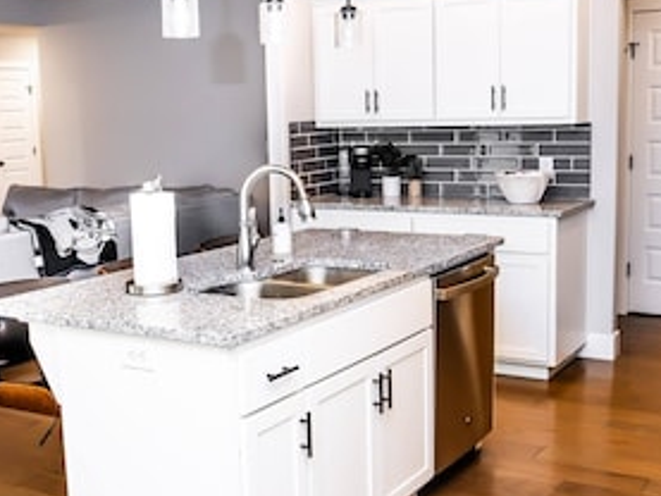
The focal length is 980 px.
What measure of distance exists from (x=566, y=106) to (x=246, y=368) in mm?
3068

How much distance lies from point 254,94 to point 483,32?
11.9 feet

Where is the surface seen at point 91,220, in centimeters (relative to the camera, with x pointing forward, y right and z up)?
(558, -138, 16)

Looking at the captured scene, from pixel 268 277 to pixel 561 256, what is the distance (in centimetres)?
217

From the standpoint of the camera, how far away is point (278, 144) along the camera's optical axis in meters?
5.27

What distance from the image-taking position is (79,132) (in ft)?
31.1

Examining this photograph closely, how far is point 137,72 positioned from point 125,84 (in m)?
0.19

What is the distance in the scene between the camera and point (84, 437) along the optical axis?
104 inches

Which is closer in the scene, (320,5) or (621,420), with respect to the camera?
(621,420)

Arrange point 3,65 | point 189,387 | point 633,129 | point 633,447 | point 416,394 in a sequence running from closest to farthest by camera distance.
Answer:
point 189,387 < point 416,394 < point 633,447 < point 633,129 < point 3,65

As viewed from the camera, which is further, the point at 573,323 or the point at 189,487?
the point at 573,323

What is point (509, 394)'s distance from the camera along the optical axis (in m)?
4.75

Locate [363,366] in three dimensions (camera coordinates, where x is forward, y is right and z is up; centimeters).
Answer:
(294, 10, -35)

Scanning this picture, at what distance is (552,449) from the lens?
13.1 ft

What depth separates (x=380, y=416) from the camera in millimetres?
3060

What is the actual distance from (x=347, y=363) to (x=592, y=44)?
2.95 m

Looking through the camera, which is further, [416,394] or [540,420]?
[540,420]

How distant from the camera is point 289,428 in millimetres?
2593

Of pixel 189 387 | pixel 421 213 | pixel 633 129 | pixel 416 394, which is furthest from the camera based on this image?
pixel 633 129

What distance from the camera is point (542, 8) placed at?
4.88 m

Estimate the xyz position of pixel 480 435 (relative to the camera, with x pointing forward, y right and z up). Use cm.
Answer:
(384, 58, -73)

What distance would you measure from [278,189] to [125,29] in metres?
4.26

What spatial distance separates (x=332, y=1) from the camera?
534 centimetres
